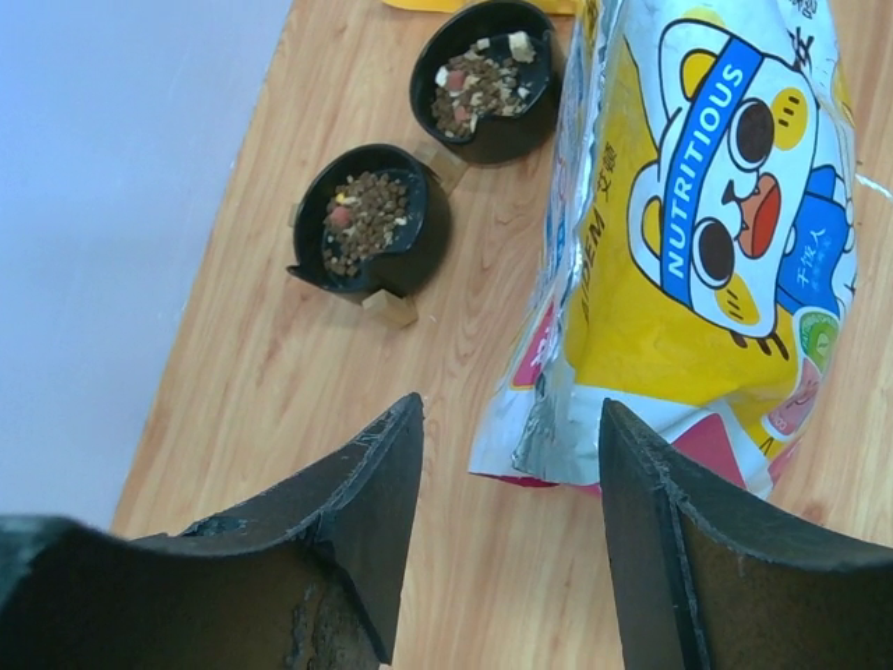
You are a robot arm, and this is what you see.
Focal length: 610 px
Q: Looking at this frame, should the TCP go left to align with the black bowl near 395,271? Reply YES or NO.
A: YES
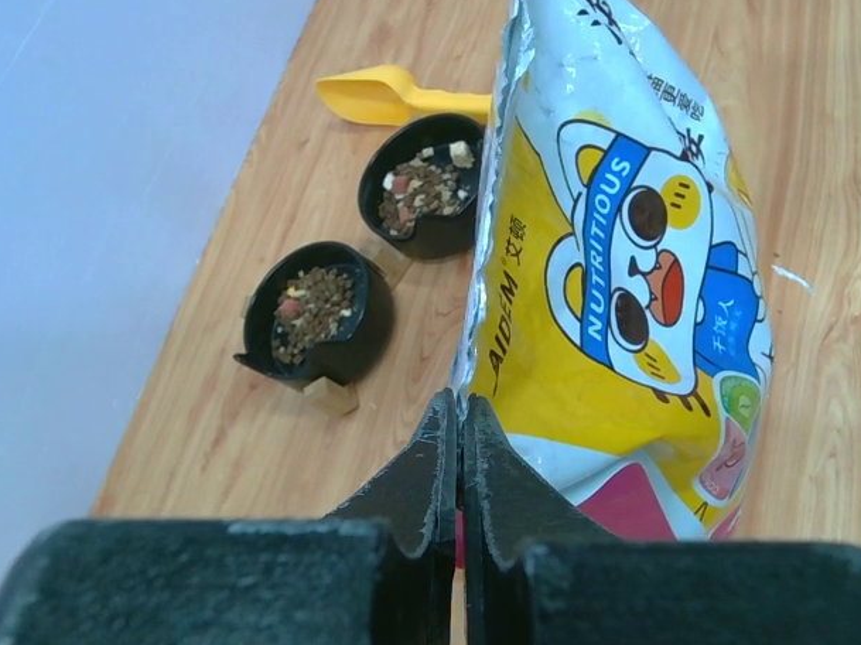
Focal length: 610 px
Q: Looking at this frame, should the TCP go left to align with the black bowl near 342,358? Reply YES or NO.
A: YES
